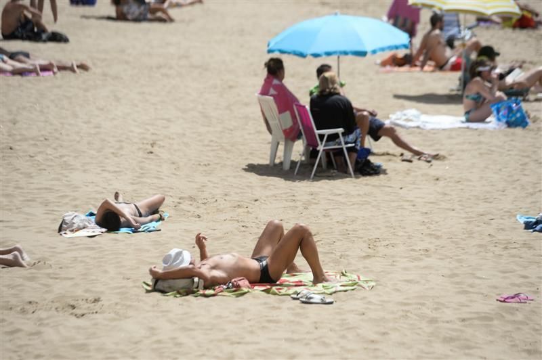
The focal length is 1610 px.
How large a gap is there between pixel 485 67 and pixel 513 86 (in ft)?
9.31

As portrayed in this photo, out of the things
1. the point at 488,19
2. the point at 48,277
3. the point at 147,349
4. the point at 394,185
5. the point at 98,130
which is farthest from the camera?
the point at 488,19

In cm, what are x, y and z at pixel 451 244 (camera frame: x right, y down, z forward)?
(154, 55, 1371)

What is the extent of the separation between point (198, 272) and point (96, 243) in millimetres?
2772

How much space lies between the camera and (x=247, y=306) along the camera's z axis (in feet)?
35.8

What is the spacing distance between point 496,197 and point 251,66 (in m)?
15.8

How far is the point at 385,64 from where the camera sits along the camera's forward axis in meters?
33.7

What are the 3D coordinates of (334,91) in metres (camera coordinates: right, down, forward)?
(0.72, -1.01, 18.34)

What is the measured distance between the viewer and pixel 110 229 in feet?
47.9

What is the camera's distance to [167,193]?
17.2 meters

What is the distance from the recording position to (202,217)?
615 inches

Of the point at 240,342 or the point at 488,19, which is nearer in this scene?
the point at 240,342

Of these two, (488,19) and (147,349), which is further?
(488,19)

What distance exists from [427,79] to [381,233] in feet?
55.4

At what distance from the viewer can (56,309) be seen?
10.9m

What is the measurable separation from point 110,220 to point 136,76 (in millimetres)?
14439

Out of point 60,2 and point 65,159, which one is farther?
point 60,2

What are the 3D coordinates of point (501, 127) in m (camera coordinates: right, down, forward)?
(3.28, -0.75, 22.92)

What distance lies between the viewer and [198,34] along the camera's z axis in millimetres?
38875

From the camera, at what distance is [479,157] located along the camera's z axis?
65.9 feet

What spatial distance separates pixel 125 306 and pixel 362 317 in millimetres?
1664

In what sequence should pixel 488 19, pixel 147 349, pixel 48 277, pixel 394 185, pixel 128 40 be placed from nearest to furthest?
pixel 147 349, pixel 48 277, pixel 394 185, pixel 128 40, pixel 488 19

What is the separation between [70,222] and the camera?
14.4 metres
